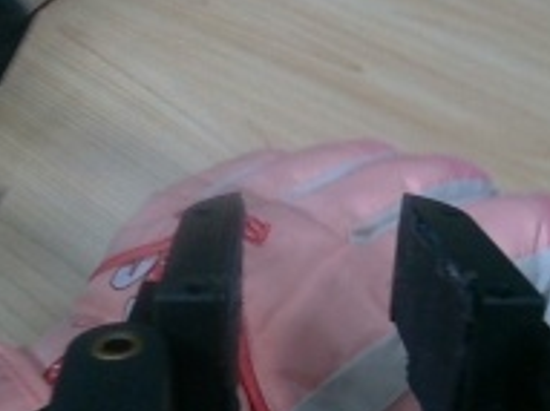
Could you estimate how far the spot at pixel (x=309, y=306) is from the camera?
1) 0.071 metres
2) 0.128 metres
2
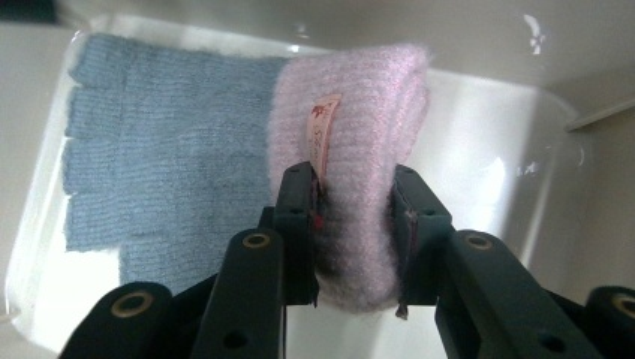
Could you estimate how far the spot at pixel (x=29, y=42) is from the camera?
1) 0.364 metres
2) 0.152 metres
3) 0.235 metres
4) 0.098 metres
2
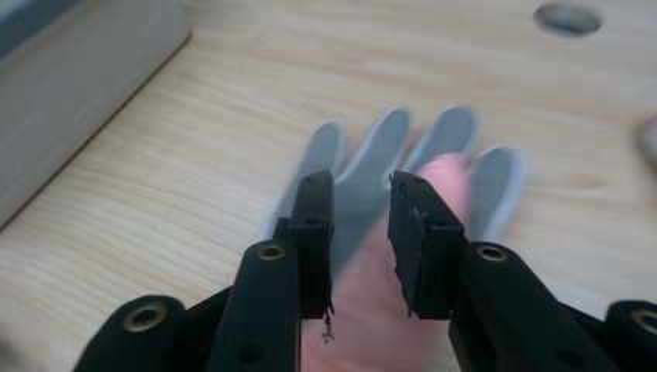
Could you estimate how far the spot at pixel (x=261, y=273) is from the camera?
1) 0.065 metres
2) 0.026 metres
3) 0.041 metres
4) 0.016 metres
1
